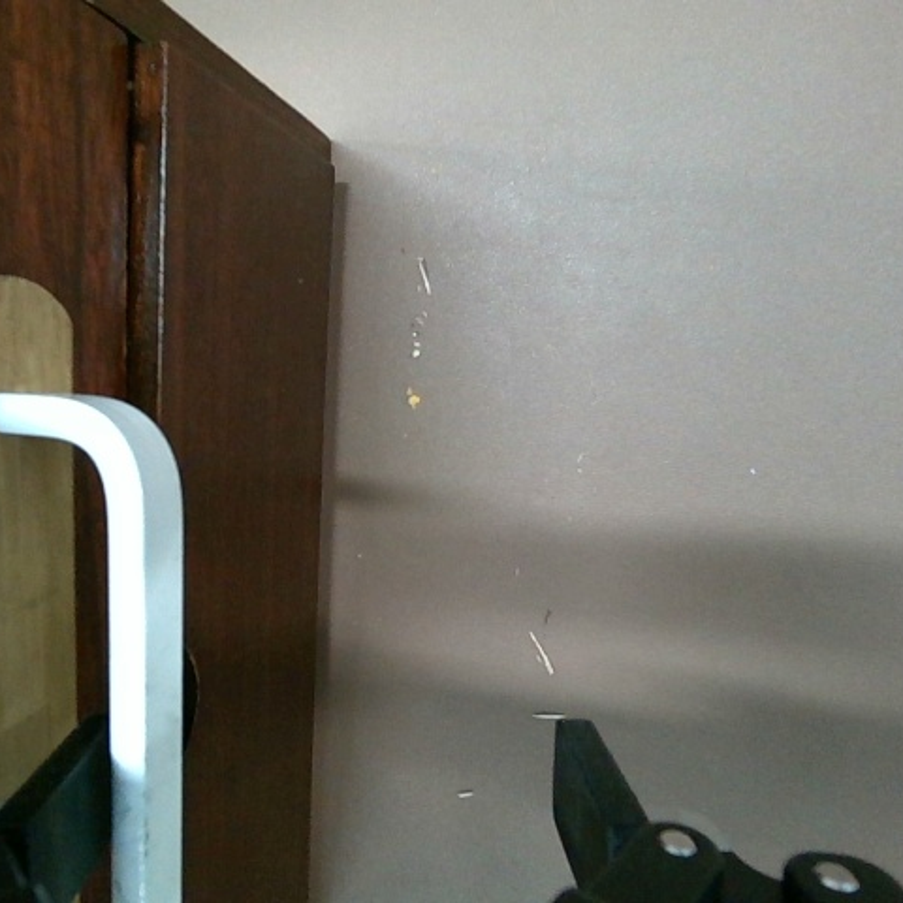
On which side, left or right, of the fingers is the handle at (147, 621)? Left
